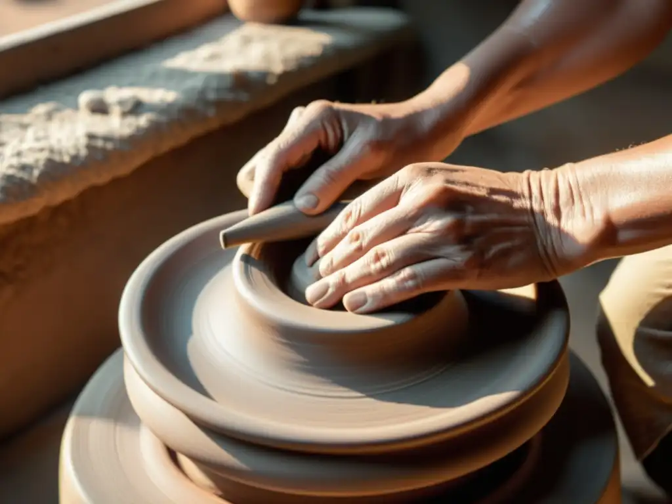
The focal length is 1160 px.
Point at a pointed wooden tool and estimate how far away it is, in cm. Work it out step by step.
Position in the image: (278, 224)
Opposite edges: (219, 236), (345, 205)
Span in pixels = sqrt((345 - 219)^2 + (236 - 205)^2) = 130 px
Real span: about 8.5 cm
Distance from the camera = focal length * real span / span in pixels = 1160 * 8.5 / 130 = 75.8 cm
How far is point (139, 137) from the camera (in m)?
1.012
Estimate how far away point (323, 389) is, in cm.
69.8
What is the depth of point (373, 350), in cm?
70.5
